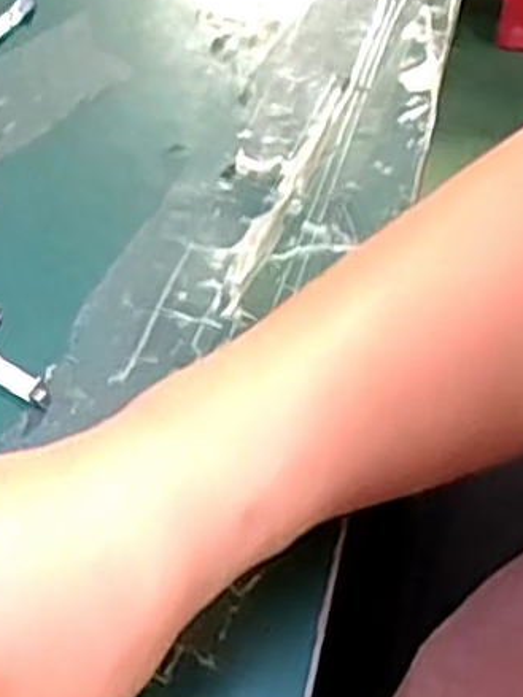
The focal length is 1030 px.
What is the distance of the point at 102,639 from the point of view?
0.688 feet

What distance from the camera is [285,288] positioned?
0.340 m

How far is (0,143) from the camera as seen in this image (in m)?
0.367

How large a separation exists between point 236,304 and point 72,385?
0.192 feet

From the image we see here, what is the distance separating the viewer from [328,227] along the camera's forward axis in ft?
1.166

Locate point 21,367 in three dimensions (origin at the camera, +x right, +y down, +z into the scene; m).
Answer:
(-0.074, 0.006, 0.316)

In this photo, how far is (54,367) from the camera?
1.036 feet

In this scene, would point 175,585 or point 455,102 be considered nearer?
point 175,585

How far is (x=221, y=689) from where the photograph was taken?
0.270m

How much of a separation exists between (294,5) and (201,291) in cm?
14.9

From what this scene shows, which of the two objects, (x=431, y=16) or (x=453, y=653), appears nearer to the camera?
(x=453, y=653)

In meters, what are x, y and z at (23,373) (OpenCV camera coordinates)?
(-0.073, 0.008, 0.314)

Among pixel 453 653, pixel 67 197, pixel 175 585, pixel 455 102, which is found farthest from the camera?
pixel 455 102

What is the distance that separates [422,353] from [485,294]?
2.8 centimetres

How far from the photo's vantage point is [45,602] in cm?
20.3

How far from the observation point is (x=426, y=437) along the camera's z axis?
0.825 feet

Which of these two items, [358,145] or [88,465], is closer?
[88,465]

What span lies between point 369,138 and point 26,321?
5.64 inches

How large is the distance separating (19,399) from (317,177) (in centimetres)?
13.3

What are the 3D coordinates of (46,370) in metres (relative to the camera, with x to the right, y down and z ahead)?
(-0.066, 0.007, 0.314)

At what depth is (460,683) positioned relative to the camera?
295mm

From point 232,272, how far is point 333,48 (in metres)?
0.118

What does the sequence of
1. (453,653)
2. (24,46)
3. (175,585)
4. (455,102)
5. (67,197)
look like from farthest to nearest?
(455,102) > (24,46) > (67,197) > (453,653) > (175,585)
